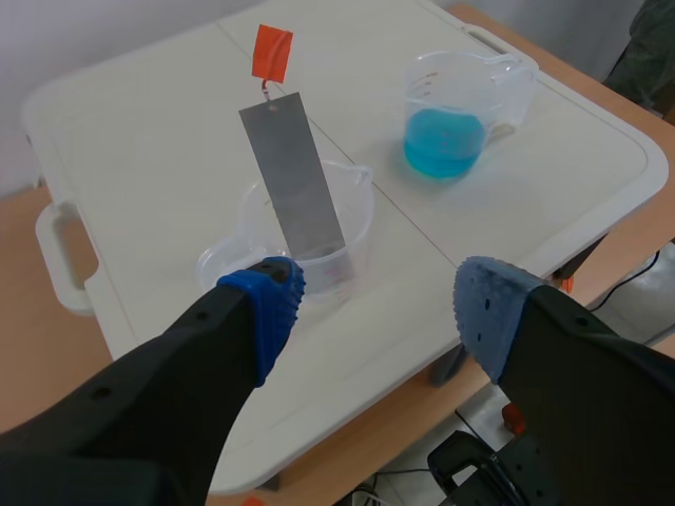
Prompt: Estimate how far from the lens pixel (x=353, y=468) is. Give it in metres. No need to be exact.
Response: 0.47 m.

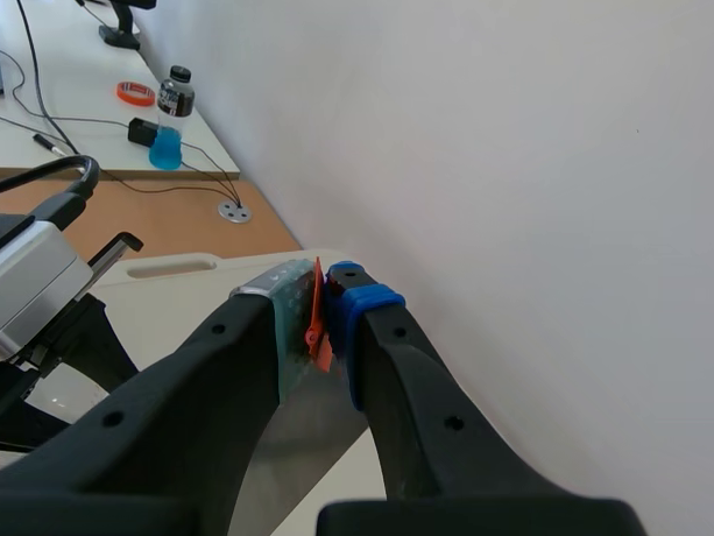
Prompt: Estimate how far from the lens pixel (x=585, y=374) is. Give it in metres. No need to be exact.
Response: 0.60 m.

